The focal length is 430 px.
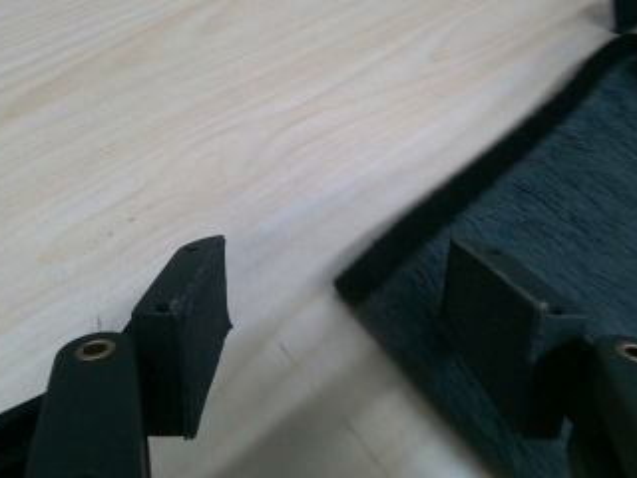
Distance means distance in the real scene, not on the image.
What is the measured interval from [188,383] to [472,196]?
11.0cm

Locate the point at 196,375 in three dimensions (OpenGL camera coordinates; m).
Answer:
(-0.021, -0.024, -0.074)

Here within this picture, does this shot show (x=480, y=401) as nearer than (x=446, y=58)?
Yes

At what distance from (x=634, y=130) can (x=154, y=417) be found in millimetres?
189

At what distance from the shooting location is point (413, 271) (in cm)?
11.5

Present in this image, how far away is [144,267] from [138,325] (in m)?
0.066

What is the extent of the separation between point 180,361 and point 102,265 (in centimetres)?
7.4

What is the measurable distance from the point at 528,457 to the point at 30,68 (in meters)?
0.205

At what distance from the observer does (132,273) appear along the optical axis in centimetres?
12.7

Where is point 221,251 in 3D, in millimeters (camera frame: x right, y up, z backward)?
(-21, -3, -95)

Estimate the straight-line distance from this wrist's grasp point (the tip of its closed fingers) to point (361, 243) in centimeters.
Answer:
2.8

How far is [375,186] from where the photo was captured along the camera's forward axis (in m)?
0.152

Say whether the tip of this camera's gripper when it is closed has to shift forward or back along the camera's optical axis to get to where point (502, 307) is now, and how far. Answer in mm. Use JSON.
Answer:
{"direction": "back", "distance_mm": 33}

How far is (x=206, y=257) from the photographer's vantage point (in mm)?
85

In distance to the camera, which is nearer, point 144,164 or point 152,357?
point 152,357

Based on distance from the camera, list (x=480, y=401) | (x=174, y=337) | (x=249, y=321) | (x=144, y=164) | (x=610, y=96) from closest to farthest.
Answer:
(x=174, y=337) → (x=480, y=401) → (x=249, y=321) → (x=144, y=164) → (x=610, y=96)

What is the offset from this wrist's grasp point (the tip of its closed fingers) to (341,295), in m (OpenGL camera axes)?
(0.002, -0.010, -0.017)

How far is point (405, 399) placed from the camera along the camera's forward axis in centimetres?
11.8

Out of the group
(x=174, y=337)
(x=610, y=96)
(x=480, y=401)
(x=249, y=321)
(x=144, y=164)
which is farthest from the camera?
(x=610, y=96)

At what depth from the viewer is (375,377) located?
120 mm

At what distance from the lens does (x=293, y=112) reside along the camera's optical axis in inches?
6.47

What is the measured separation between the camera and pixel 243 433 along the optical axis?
0.110 m

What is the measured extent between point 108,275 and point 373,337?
8.0 cm

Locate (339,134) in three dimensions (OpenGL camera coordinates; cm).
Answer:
(0.8, 3.9, -16.2)

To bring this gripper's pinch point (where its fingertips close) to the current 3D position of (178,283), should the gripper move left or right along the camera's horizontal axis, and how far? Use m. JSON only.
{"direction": "left", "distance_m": 0.029}

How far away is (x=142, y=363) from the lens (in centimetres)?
6.9

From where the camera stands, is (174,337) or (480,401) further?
(480,401)
